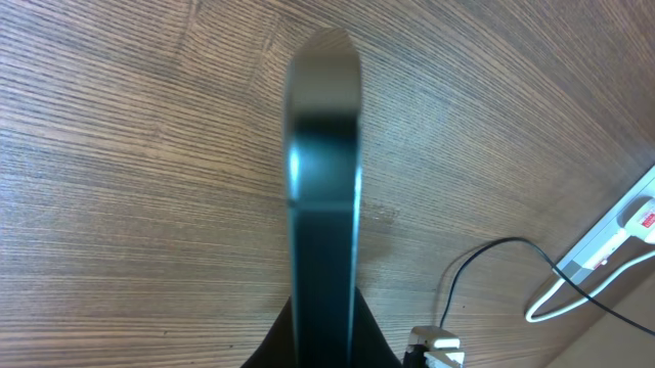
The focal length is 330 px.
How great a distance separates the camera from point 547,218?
1.257 feet

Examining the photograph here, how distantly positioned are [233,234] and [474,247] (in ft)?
0.85

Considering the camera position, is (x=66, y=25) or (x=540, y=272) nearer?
(x=66, y=25)

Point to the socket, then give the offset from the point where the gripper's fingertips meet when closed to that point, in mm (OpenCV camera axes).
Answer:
(624, 225), offset (371, 17, 314)

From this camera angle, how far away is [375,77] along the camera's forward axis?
202 millimetres

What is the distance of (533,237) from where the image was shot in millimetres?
396

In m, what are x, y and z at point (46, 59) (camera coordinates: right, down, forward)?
(-0.120, -0.053, 0.140)

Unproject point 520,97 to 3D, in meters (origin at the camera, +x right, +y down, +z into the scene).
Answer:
(0.151, -0.069, 0.259)

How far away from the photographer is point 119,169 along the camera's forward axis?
17.5cm

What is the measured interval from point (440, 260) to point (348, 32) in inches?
9.94

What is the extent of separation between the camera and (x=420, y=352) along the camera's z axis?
26.8cm

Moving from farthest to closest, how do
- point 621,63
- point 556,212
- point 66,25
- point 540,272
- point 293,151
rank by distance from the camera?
point 540,272 > point 556,212 > point 621,63 > point 66,25 > point 293,151

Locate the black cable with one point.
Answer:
[457,274]

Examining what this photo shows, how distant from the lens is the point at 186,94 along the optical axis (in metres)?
0.17

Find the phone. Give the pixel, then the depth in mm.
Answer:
(324,204), 48 mm

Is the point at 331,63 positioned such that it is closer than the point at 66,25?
Yes

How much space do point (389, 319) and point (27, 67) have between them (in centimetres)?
36.7

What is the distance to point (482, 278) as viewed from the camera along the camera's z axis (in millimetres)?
404

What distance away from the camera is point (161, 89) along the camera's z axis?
16.2cm
